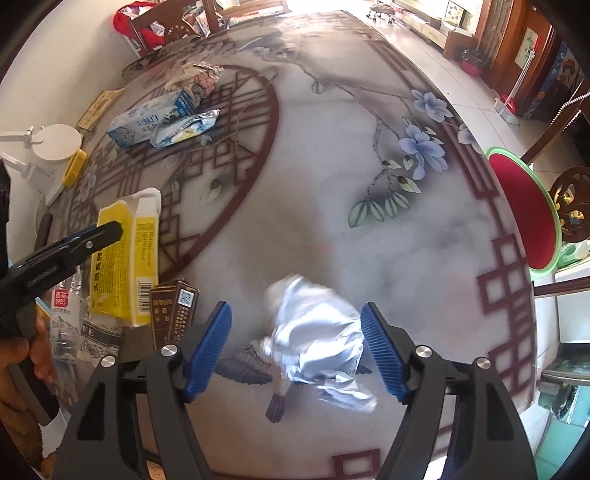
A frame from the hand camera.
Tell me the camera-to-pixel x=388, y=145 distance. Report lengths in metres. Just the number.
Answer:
0.200
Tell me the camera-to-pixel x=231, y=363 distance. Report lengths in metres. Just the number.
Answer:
0.168
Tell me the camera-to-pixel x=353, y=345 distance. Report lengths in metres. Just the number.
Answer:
0.142
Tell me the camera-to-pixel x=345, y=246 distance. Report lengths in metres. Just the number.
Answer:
0.180
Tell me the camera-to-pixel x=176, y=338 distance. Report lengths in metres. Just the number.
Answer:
0.159
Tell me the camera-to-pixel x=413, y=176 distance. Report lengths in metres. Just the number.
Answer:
0.188
